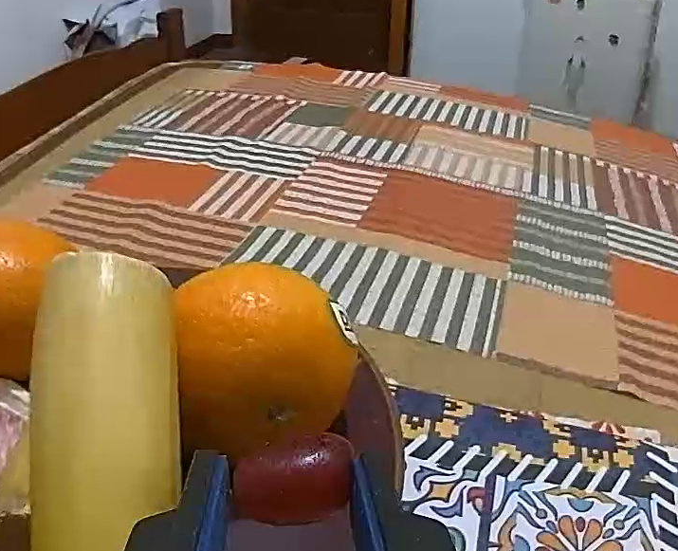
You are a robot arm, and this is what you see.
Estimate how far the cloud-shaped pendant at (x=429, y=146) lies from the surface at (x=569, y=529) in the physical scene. I can't tell, because I don't see any cloud-shaped pendant.
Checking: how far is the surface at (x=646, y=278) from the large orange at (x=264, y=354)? The distance from the surface at (x=646, y=278) to the large orange at (x=264, y=354) is 62.0 cm.
